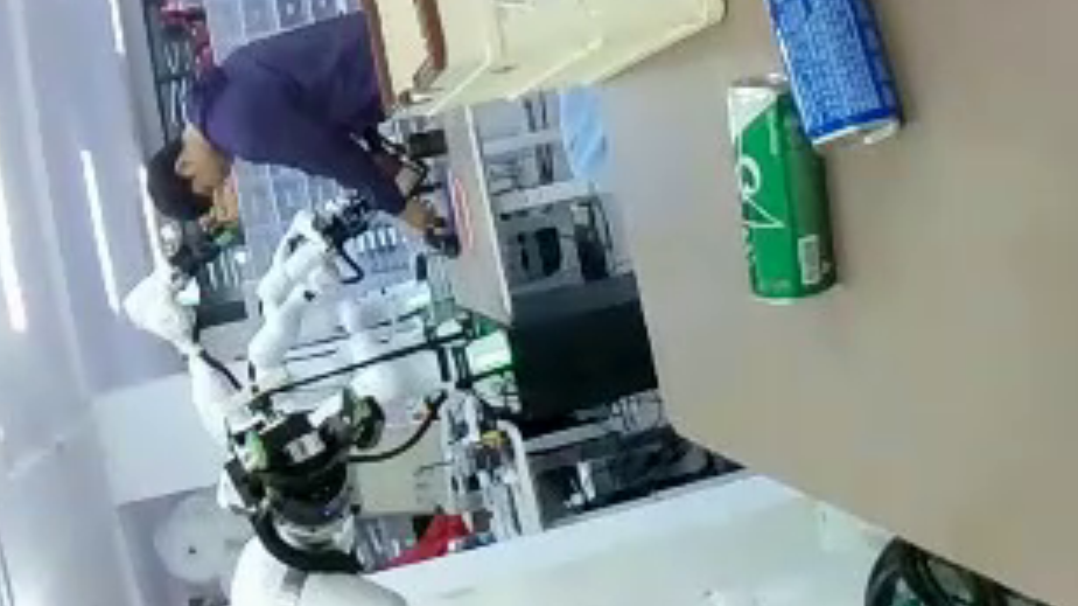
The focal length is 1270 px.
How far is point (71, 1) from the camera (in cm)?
578.3
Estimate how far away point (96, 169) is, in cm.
575.1
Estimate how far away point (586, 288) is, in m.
3.461
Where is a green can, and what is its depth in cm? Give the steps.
Pixel: (792, 260)
Edges: (767, 80), (795, 299)
Size in the image = sqrt((795 - 767)**2 + (299 - 80)**2) = 221 px
True size ~ 12.9 cm
Depth = focal length * true size / size in the image = 1270 * 12.9 / 221 = 74.1 cm
